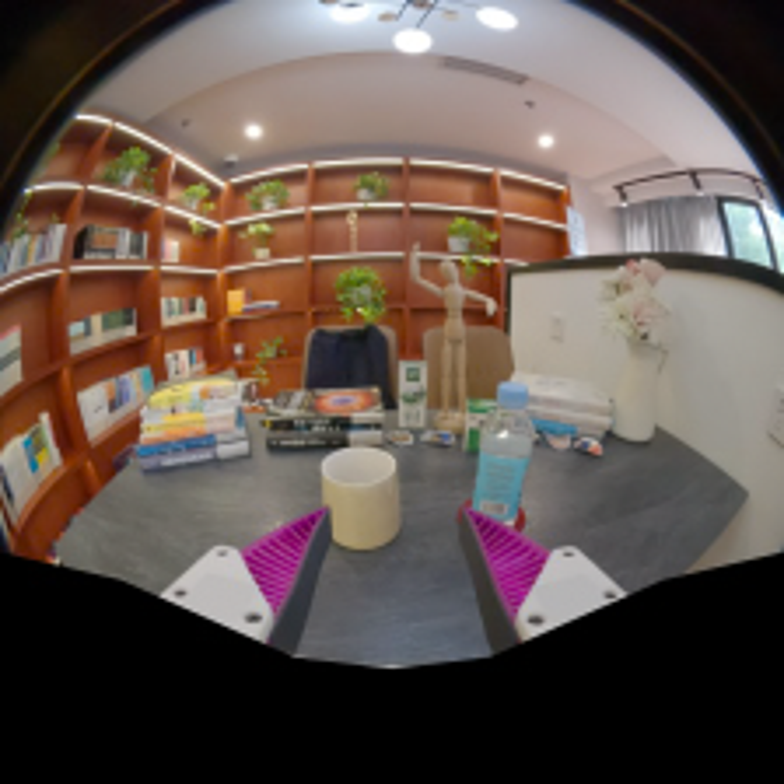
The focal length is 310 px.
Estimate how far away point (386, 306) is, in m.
2.462
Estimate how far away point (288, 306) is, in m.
2.523
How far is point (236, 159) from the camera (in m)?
1.803
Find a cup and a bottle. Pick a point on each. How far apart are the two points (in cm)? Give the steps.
Cup: at (362, 491), depth ≈ 27.6 cm
Bottle: at (509, 435), depth ≈ 27.4 cm
Gap in the image plane ≈ 14.9 cm
Depth gap = 27.6 - 27.4 = 0.2 cm
Total distance = √(gap in the image plane² + depth gap²) = √(14.9² + 0.2²) = 14.9 cm
